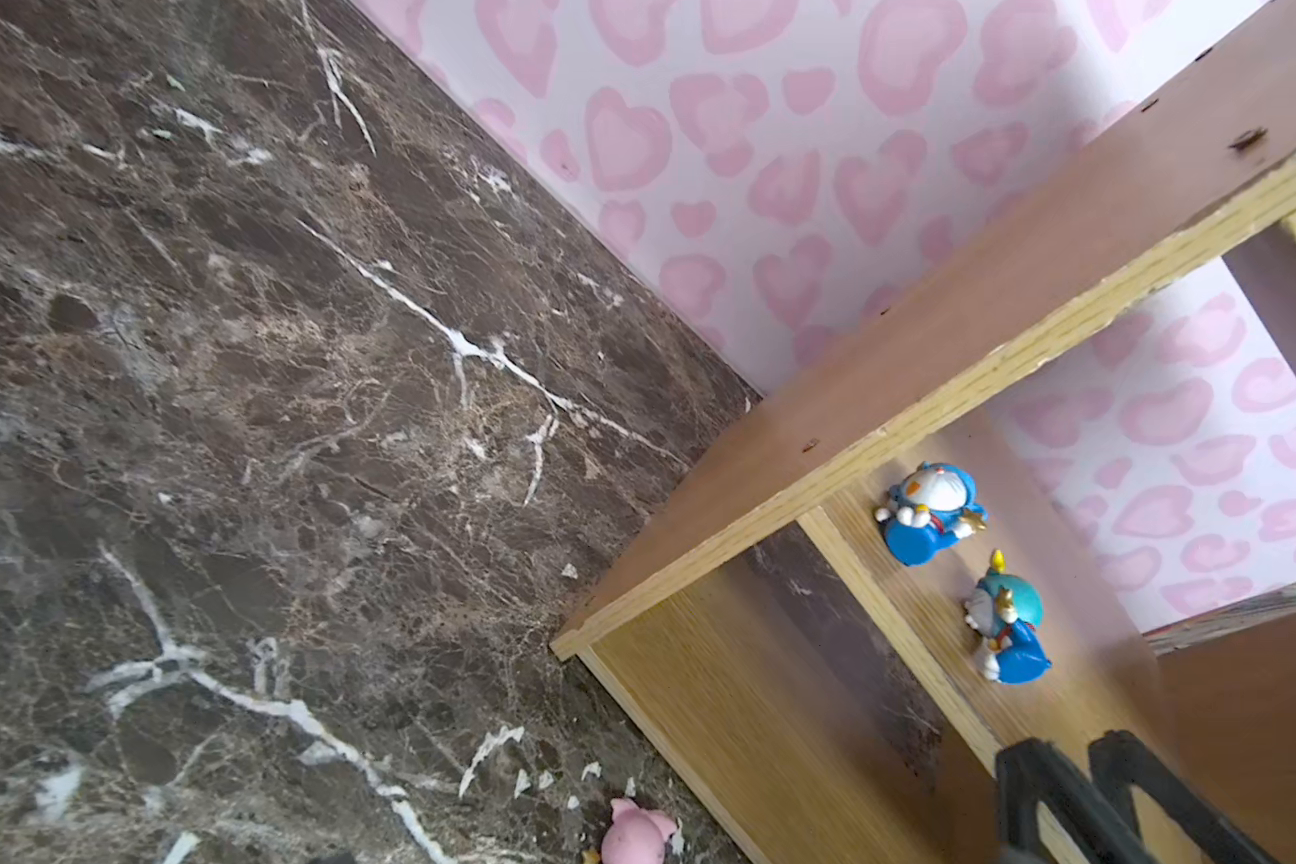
Starting a slow upward pan at the bottom of the picture, which would a viewer see before the other: the pink toy at (639, 835) or the blue-white toy at (932, 515)?
the pink toy

Quick one: tapping the blue-white toy at (932, 515) to move it nearer the pink toy at (639, 835). right or left side, as seen in the image?
right

If I drag the pink toy at (639, 835) straight away from the blue-white toy at (932, 515), which way does it move in the image, left or right?
left

